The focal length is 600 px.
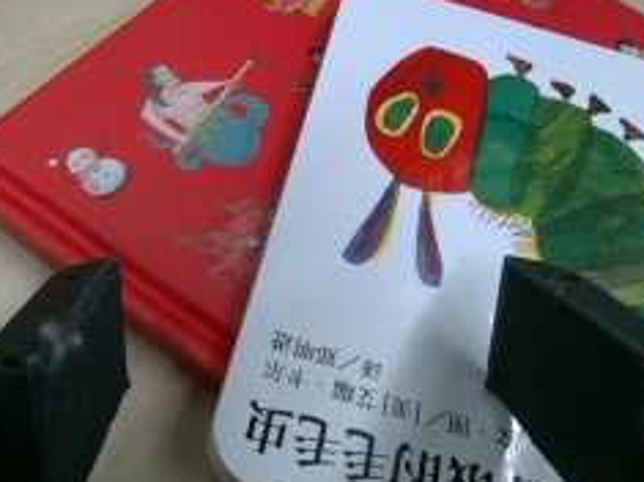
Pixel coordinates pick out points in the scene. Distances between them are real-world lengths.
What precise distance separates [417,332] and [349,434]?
0.81 inches

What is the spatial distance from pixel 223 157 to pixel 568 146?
0.257 ft

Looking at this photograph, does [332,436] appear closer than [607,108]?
Yes

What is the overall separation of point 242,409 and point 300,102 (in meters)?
0.078

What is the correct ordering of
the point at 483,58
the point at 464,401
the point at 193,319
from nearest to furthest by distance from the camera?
the point at 464,401, the point at 193,319, the point at 483,58

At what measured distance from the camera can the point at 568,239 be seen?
128 millimetres

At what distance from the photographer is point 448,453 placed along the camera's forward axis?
0.320 ft

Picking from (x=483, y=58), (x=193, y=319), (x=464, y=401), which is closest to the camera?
(x=464, y=401)

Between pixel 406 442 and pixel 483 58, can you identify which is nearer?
pixel 406 442

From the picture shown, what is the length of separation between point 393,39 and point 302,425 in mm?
97

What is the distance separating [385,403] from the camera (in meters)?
0.104

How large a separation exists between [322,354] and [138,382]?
38 mm

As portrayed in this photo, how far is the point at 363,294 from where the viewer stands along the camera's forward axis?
113 millimetres

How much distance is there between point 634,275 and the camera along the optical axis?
0.417 feet

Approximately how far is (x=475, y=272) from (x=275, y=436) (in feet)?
0.159

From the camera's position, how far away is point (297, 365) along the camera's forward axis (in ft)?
0.342

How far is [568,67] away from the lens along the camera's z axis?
0.513 feet

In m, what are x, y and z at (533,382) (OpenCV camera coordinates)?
(0.029, 0.020, 0.085)

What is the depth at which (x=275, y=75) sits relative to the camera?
149 millimetres

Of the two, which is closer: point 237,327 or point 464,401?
point 464,401

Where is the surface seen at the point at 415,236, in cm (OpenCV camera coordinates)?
(1.8, -0.1, 12.2)

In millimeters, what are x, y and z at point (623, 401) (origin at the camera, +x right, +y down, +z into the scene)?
(33, 18, 69)

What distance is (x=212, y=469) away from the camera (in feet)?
0.362
